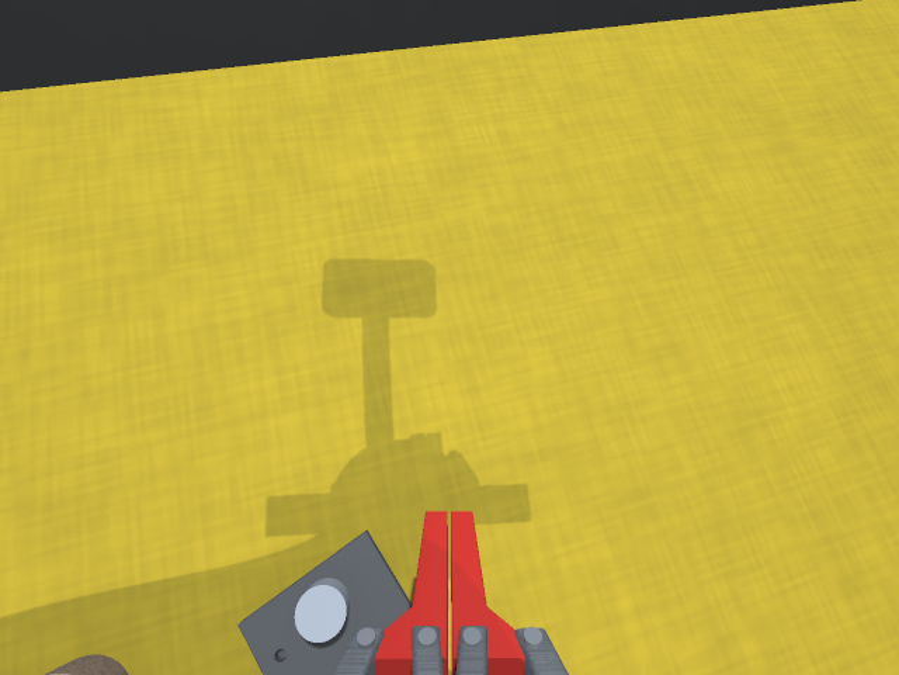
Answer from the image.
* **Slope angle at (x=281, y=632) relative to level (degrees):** 0°
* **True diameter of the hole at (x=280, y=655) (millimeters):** 5 mm
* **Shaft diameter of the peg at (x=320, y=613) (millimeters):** 23 mm
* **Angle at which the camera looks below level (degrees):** 71°
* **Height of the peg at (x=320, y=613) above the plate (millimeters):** 15 mm
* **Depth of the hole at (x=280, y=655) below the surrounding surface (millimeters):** 5 mm
